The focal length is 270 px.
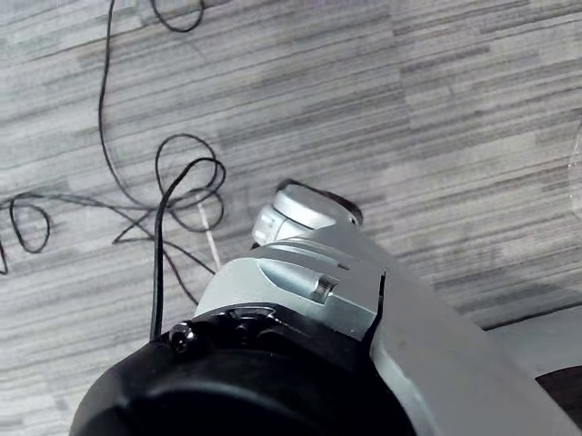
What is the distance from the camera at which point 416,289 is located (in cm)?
17.2

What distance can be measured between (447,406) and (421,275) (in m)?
0.57

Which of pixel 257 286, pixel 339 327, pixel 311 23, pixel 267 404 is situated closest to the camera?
pixel 267 404

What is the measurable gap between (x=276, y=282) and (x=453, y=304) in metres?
0.58

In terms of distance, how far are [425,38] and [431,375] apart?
62.7 cm

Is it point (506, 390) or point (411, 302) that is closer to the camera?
point (506, 390)

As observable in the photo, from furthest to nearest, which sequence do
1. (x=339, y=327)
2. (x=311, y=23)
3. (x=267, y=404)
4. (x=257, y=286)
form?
(x=311, y=23) → (x=257, y=286) → (x=339, y=327) → (x=267, y=404)

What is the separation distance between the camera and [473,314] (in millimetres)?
618

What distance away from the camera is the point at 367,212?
1.906 ft

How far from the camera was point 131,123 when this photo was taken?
0.55 m

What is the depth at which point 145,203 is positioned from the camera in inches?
22.55

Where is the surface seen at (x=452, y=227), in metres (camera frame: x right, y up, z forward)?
(0.329, -0.006, 0.593)

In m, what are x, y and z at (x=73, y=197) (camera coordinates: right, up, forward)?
(-0.461, 0.056, 0.563)

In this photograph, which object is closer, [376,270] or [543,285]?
[376,270]

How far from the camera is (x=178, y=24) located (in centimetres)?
52.1

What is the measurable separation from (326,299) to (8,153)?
75.7cm

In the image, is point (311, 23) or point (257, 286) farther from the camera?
point (311, 23)

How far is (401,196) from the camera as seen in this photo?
57.8 cm

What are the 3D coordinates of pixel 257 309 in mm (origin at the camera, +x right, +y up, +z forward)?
(-23, -47, 154)

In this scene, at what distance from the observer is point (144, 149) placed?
0.56 m

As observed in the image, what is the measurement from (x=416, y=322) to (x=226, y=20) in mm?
612

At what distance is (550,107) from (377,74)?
356 millimetres

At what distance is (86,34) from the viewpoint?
0.52 meters
